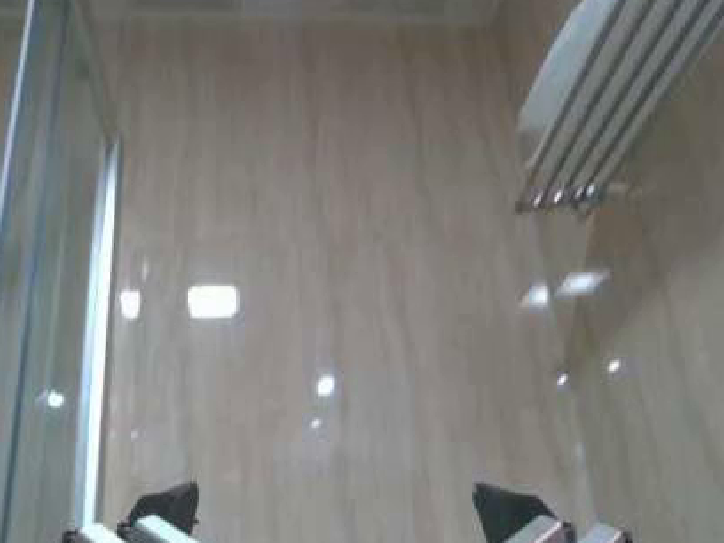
* **closer: the metal towel rack at pixel (639,52) or point (428,362):** The metal towel rack at pixel (639,52).
* **camera depth of point (110,107):** 1.38 m.
* **point (320,378) depth:** 1.35 m.
* **point (158,180) distance from lens:** 1.46 m.
* **viewer distance to point (192,394):** 1.28 m.
* **distance between the metal towel rack at pixel (639,52) and point (281,320):** 0.83 m.
* **dist point (110,107) to point (158,180):** 0.17 m.
